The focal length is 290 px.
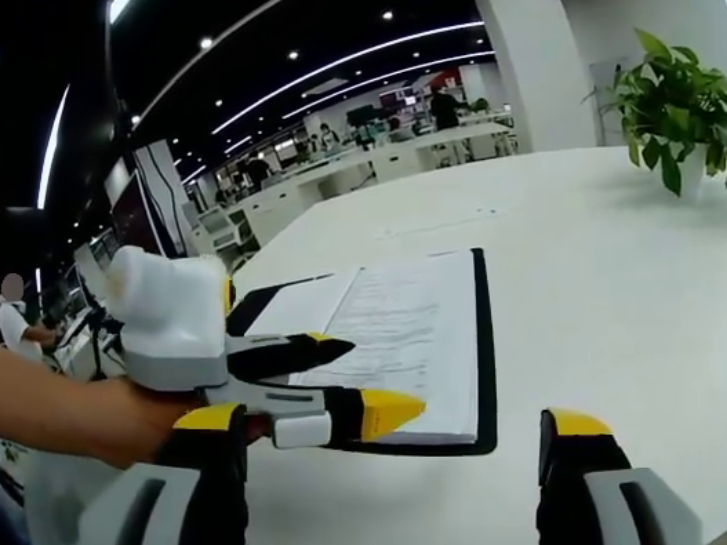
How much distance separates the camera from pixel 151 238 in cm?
53.3

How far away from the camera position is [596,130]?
73.33 inches

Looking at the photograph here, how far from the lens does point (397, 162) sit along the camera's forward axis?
7.579ft

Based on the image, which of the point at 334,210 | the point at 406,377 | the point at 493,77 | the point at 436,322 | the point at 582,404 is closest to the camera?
the point at 582,404

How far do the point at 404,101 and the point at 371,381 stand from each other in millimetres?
5243

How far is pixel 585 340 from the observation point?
8.16 inches

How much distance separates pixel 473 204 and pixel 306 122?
611.6 centimetres

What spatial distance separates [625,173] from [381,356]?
78.1cm

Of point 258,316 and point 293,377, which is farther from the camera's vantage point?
point 258,316

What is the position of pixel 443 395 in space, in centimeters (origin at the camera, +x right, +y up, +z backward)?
(6.4, -9.9, -21.5)

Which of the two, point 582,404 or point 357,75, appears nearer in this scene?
point 582,404

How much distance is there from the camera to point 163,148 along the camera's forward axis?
12.768 ft

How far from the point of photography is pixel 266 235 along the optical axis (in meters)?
2.922

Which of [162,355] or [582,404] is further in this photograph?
[582,404]

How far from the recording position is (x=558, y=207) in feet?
1.484

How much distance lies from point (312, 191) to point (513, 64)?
232.8 centimetres

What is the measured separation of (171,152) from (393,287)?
6.113 meters

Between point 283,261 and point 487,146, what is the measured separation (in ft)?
15.176

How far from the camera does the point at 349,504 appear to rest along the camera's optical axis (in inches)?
6.58

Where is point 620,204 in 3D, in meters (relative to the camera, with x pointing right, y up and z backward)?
(0.480, 0.139, -0.381)

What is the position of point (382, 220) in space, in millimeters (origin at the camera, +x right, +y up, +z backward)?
(47, 130, -712)

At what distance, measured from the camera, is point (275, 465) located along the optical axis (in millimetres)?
218

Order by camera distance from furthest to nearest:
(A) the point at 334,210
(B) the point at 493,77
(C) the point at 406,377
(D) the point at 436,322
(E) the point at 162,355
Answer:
(B) the point at 493,77 → (A) the point at 334,210 → (D) the point at 436,322 → (C) the point at 406,377 → (E) the point at 162,355
